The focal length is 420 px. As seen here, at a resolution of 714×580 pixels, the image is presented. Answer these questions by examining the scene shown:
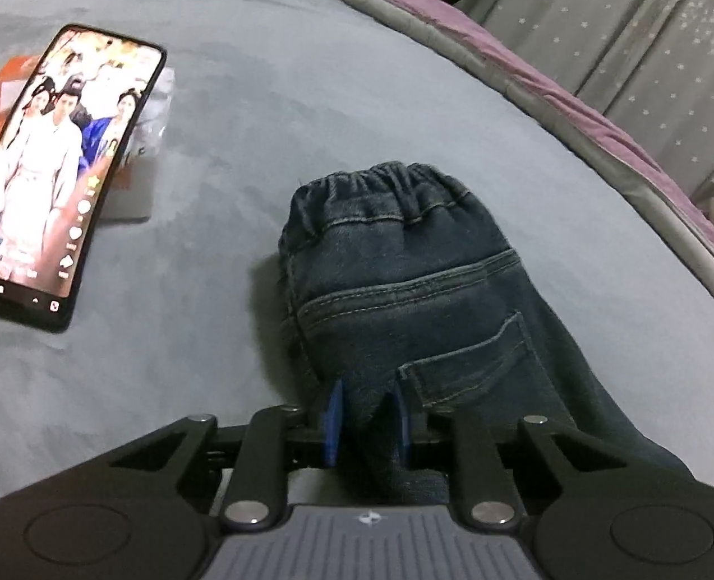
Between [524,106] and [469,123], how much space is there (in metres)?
0.43

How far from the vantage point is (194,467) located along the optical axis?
3.00 inches

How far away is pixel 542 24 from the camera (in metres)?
1.76

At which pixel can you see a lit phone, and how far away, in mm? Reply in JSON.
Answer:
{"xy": [57, 171], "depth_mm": 155}

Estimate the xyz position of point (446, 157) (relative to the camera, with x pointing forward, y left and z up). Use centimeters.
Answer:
(44.4, -10.0, 14.8)

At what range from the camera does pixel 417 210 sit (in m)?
0.20

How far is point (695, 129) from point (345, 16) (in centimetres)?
201.3

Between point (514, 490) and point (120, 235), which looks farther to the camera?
point (120, 235)

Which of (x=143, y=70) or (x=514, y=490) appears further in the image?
(x=143, y=70)

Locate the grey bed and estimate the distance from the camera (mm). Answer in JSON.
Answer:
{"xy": [309, 99], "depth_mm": 402}

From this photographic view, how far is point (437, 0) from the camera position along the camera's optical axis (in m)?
1.23

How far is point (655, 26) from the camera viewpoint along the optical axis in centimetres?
143.4

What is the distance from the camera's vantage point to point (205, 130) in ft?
0.95

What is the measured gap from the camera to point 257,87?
0.38 m

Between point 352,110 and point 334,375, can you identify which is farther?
point 352,110

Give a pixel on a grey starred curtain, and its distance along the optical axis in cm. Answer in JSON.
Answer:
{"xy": [673, 14], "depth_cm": 134.0}

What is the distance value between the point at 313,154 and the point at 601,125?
0.88 meters

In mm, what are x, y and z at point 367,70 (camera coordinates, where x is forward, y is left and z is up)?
(560, -14, 324)

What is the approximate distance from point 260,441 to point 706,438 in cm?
49.1

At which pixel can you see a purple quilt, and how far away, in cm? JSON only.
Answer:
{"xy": [555, 92], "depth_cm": 86.2}

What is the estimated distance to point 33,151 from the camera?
148mm
